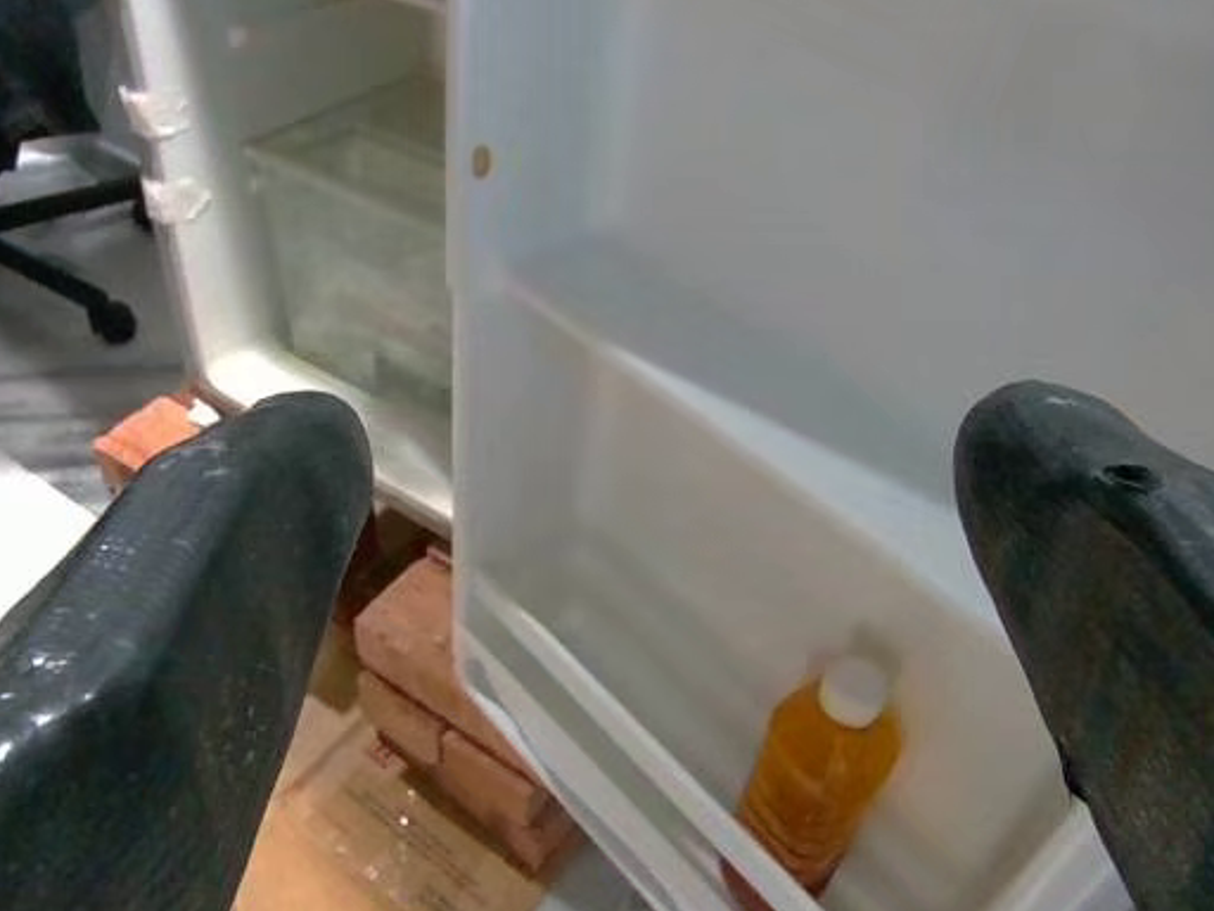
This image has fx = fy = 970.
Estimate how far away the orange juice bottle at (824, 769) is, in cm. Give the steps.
Actual span ≈ 5.8 cm
Opposite edges: (767, 737), (872, 796)
Span in the image = √((872 - 767)² + (796 - 737)²) = 120 px
Distance = focal length · actual span / span in the image = 970 · 5.8 / 120 = 46.9 cm
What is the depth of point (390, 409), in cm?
94.0
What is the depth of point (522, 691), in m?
0.611
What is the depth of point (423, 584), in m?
0.859
